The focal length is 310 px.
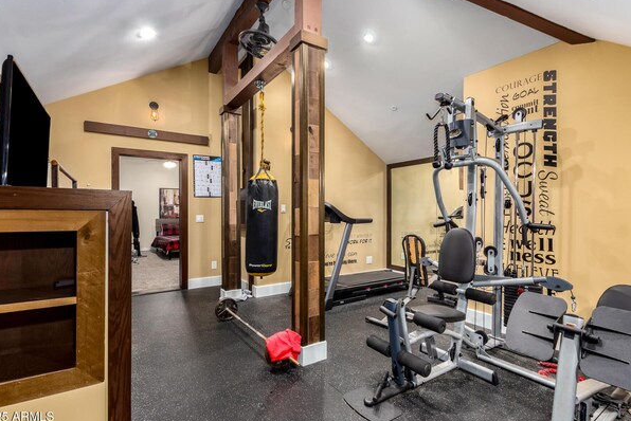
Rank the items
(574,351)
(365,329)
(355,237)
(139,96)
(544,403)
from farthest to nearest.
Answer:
(355,237) > (139,96) > (365,329) > (544,403) > (574,351)

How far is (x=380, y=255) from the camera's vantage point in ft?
20.4

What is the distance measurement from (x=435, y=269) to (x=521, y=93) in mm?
1942

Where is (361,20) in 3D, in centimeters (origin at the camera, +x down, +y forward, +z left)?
(-222, 364, -54)

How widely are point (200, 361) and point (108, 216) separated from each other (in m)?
2.05

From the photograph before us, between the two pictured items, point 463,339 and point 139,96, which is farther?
point 139,96

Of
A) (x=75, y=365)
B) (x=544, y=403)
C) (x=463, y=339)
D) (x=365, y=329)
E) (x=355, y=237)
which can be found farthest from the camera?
(x=355, y=237)

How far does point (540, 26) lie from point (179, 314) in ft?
15.4

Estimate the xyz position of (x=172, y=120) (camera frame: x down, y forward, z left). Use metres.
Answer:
(-1.42, 4.92, 2.26)

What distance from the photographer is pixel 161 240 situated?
8.40 metres

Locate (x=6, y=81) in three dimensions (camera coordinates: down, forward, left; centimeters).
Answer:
(-41, 100, 98)

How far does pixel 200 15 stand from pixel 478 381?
14.5ft

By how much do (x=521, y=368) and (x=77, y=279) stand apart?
2.85 m

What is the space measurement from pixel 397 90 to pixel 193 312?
4042 mm

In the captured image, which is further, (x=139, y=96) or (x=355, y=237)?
(x=355, y=237)

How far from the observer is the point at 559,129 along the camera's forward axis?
2.80 m

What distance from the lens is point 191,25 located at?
3.68 meters

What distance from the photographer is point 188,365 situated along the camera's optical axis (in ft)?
8.38

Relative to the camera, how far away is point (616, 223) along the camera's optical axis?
2.48 metres

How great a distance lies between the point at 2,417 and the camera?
2.95 ft

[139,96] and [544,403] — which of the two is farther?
[139,96]

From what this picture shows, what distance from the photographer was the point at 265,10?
3.37 metres

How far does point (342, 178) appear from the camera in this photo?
226 inches
